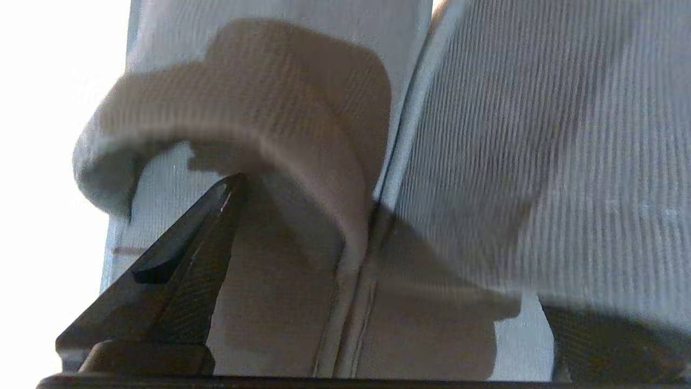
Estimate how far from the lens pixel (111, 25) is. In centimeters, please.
Looks like 13.6 cm.
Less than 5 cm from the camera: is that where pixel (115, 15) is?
No.
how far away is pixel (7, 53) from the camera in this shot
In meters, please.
About 0.132 m.
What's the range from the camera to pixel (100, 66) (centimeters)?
I'd say 13.6 cm.
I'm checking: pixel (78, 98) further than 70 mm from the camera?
Yes.
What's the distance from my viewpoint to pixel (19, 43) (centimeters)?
About 13.3 cm.
